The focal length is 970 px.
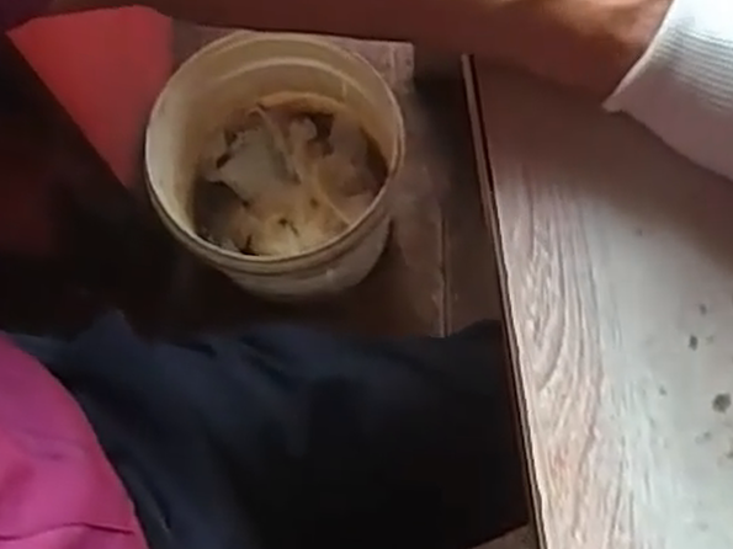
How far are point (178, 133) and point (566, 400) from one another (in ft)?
2.503

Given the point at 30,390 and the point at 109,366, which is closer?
the point at 30,390

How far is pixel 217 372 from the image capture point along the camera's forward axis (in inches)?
22.47

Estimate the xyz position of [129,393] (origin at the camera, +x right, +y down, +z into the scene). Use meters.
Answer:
(-0.118, 0.059, 0.487)

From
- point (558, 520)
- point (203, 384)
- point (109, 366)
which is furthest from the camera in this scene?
point (203, 384)

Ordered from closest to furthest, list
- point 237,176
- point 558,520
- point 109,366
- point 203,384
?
1. point 558,520
2. point 109,366
3. point 203,384
4. point 237,176

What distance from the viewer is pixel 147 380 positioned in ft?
1.663

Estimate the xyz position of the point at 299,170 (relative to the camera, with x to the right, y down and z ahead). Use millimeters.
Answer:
(-79, -124, 1137)

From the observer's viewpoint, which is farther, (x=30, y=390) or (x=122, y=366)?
(x=122, y=366)

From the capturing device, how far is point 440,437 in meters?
0.624

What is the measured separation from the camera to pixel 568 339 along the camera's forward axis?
39.2 cm

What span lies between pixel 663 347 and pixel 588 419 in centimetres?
4.2

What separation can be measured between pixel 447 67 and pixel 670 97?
861 millimetres

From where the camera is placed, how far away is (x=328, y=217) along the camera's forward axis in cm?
112.9

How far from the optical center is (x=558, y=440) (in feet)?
1.251

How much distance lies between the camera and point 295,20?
1.299 feet

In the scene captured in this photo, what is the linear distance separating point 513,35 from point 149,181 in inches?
24.71

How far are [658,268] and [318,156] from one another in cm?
78.5

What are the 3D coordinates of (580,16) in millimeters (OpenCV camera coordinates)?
(84, -101, 371)

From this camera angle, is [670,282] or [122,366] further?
[122,366]

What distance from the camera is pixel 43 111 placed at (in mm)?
751

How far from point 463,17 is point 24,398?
0.237 m

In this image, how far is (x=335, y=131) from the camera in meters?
1.174
